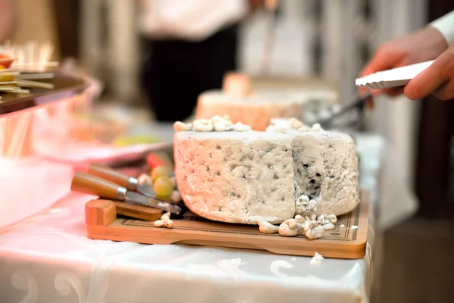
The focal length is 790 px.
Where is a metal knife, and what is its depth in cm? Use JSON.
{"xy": [116, 192], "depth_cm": 106.8}
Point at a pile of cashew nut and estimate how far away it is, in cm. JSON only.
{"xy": [301, 226], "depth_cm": 99.3}
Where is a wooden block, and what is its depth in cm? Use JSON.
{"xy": [237, 232], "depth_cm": 100.6}
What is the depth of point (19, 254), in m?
1.00
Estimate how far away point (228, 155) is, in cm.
101.2
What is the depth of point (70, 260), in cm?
98.1
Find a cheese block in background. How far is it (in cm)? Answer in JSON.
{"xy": [247, 108], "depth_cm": 137.2}
